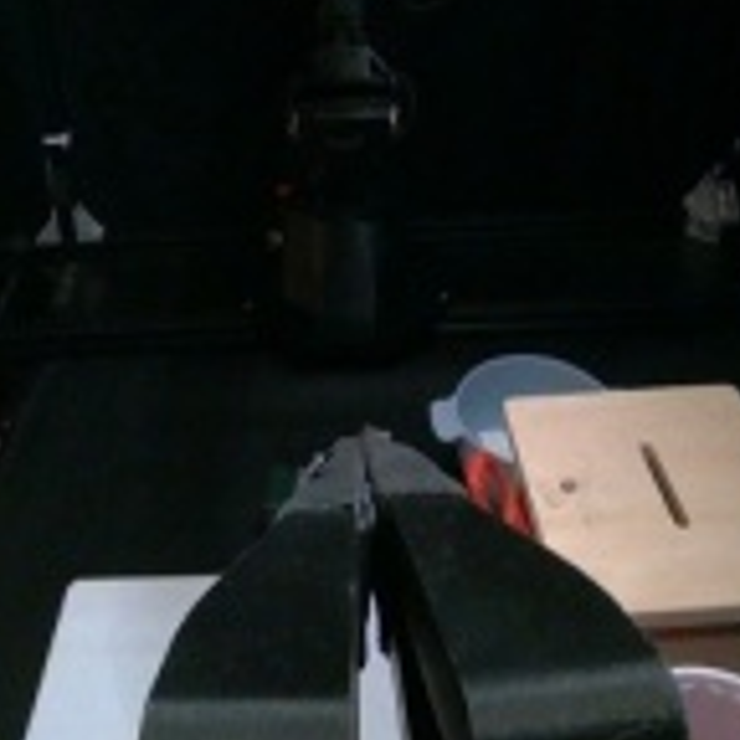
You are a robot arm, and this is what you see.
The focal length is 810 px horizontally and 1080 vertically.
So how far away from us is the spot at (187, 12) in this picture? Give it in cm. About 86.1 centimeters
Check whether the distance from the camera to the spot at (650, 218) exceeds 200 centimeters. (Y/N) N
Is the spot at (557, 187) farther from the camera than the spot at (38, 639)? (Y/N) Y
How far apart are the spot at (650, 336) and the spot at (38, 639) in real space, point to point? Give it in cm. About 59.4 centimeters
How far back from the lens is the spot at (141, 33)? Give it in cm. About 86.4 centimeters
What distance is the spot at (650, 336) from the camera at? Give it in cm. About 80.9 centimeters
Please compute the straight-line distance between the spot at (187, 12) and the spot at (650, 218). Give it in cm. About 55.1 centimeters
